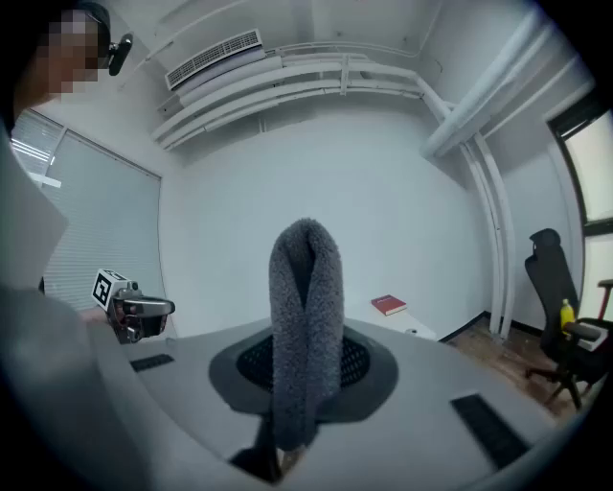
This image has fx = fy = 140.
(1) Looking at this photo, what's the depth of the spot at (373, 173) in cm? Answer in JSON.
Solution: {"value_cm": 118.1}
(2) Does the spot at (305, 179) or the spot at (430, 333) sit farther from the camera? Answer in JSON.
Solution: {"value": "spot at (305, 179)"}
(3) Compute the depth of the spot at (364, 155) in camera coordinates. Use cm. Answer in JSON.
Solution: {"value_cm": 119.6}
